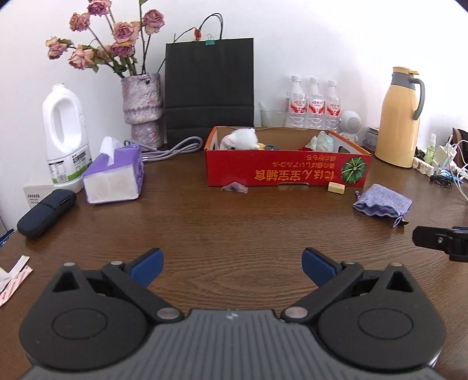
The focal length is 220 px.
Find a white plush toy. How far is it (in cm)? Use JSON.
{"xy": [241, 138], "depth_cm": 35.8}
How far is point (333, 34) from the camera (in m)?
0.532
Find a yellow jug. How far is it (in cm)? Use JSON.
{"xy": [399, 116], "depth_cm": 46.9}
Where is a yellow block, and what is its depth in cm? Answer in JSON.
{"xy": [336, 187], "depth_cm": 37.1}
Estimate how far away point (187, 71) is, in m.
0.522
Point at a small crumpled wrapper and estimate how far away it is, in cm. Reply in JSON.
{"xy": [234, 187], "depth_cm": 38.3}
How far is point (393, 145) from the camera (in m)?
0.511
